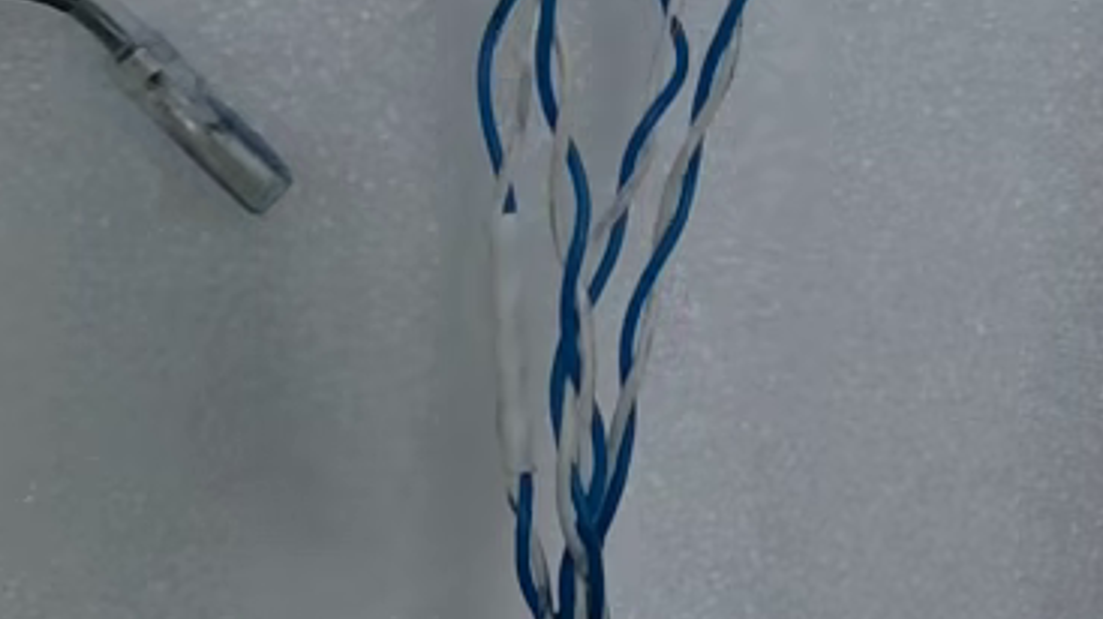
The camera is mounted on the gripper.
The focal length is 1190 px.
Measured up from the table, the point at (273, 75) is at 0 centimeters.
